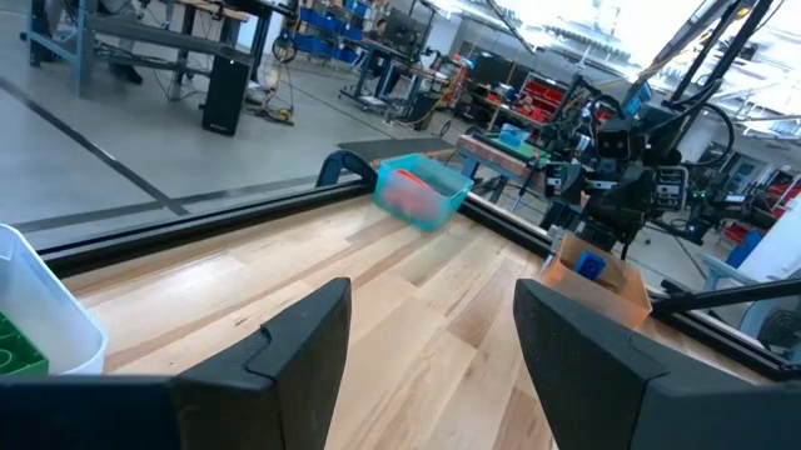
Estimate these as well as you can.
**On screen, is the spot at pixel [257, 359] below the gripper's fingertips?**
yes

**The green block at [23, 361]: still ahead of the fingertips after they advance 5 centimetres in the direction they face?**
yes

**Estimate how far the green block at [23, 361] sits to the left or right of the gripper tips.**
20.7 centimetres left

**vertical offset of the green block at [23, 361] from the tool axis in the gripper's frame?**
8.0 centimetres down

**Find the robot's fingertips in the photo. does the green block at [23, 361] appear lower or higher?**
lower

